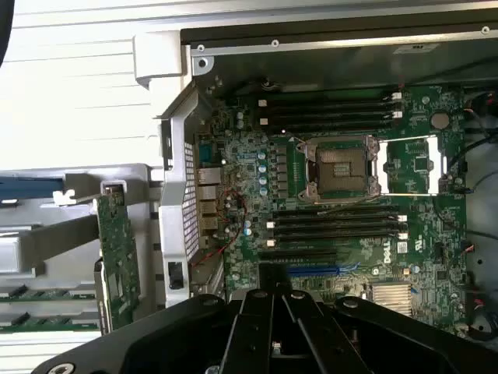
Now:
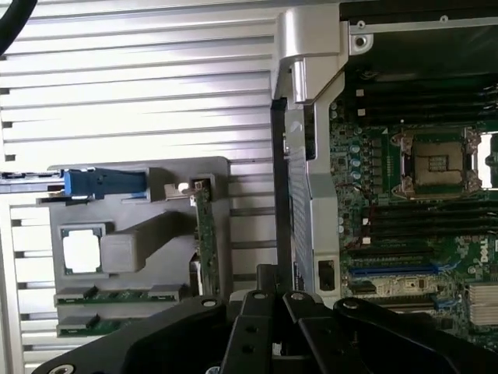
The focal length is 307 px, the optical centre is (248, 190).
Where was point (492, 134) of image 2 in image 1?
[388, 142]
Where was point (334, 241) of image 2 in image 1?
[179, 244]
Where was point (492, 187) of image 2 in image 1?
[390, 192]
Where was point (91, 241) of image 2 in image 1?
hidden
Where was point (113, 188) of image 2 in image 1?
[14, 195]
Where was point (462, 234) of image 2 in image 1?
[366, 237]
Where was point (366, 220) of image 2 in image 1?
[270, 223]
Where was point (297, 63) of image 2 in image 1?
[150, 83]
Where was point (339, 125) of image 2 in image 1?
[248, 133]
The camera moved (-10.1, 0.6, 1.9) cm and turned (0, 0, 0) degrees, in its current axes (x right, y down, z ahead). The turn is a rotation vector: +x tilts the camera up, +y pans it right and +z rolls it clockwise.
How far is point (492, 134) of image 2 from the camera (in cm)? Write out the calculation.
Match in image 1: (388, 142)
Lens distortion: small
With the camera's turn undone = (388, 142) rotated by (0, 0, 0) degrees = (388, 142)
Parallax in x = 388 - 492 = -104 px
Pixels from centre = 388 - 248 = 140 px
Depth = (focal length * move right - pixels from centre * move ahead) / parallax = (307 * (-10.1) - 140 * 1.9) / (-104) = (-3100.7 - 266) / (-104) = -3366.7 / (-104) = 32.4 cm
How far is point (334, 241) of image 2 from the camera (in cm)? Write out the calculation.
Match in image 1: (179, 244)
Lens distortion: small
With the camera's turn undone = (179, 244) rotated by (0, 0, 0) degrees = (179, 244)
Parallax in x = 179 - 334 = -155 px
Pixels from centre = 179 - 248 = -69 px
Depth = (focal length * move right - pixels from centre * move ahead) / parallax = (307 * (-10.1) - (-69) * 1.9) / (-155) = (-3100.7 - (-131.1)) / (-155) = -2969.6 / (-155) = 19.2 cm
